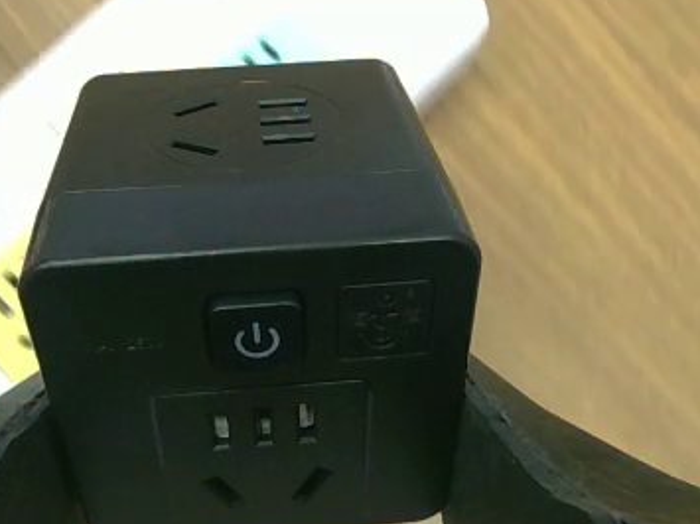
Input: From one position equally far from both, which of the black cube-shaped plug adapter at x=249, y=280 or the power button at x=255, y=329 would still fit entirely in the frame at a tighter zoom?
Output: the power button
Input: A case fits the black cube-shaped plug adapter at x=249, y=280 snugly. Would there be room to spare if the power button at x=255, y=329 were put in it instead?
Output: yes
